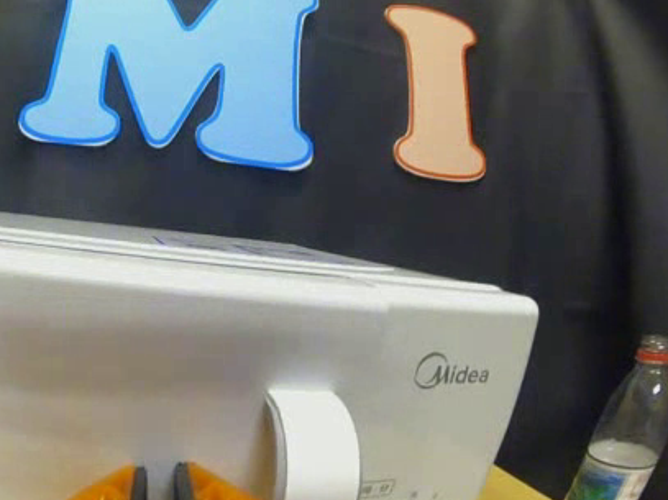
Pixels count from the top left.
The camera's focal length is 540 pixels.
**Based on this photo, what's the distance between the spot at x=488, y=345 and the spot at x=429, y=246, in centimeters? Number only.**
55.3

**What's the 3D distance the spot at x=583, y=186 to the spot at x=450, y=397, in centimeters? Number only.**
79.7

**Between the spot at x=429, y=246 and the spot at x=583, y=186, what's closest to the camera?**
spot at x=429, y=246

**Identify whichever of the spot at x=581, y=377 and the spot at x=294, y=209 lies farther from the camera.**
spot at x=581, y=377

